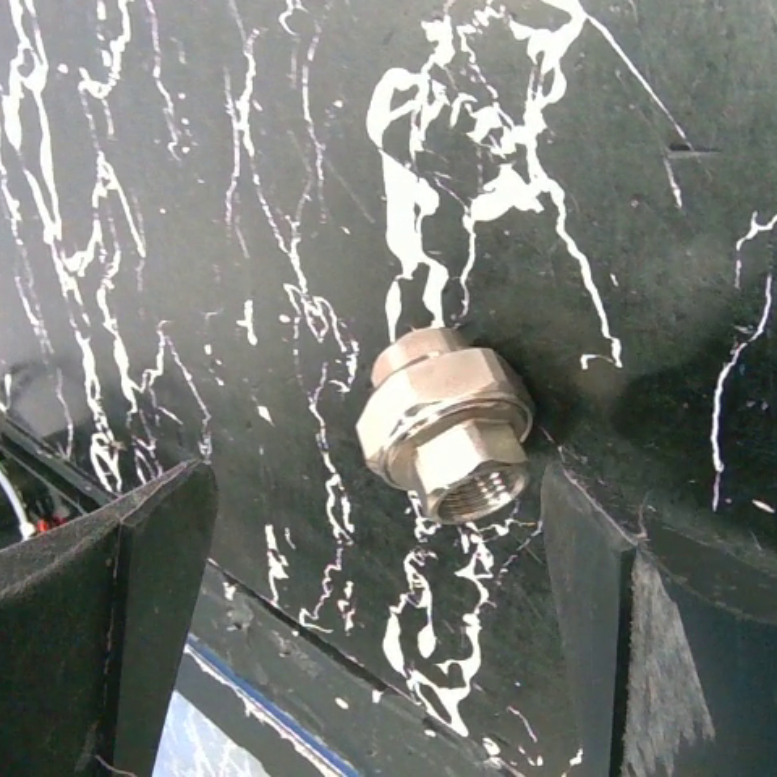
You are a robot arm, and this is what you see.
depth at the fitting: 16 cm
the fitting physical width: 5 cm
